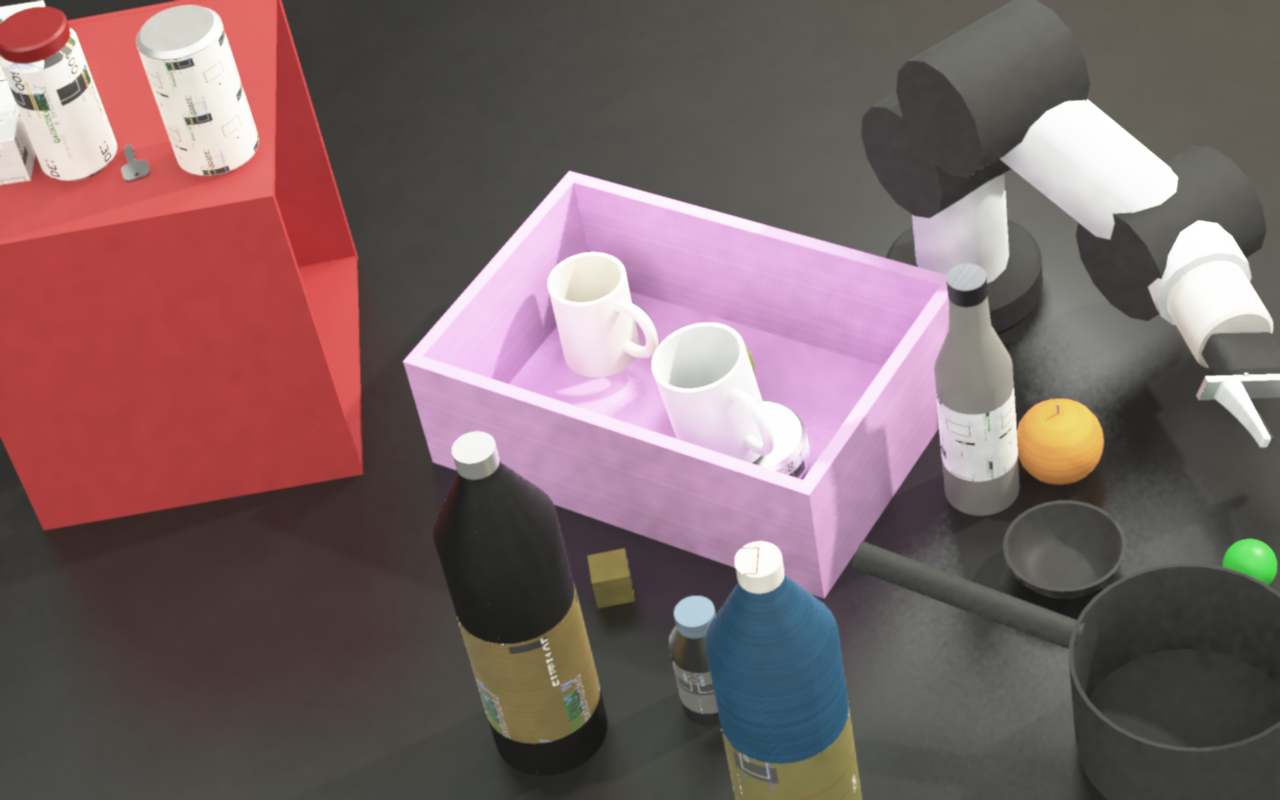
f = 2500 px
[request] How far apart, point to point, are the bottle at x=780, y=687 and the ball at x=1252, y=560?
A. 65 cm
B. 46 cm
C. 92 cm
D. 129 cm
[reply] B.
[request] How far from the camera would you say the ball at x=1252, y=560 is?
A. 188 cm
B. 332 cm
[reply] A.
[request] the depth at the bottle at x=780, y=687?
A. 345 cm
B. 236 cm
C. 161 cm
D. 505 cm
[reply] C.
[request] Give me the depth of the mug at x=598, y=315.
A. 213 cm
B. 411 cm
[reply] A.
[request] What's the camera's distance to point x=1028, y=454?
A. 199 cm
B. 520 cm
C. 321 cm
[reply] A.
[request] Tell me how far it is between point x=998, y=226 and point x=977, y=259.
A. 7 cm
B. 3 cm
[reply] B.
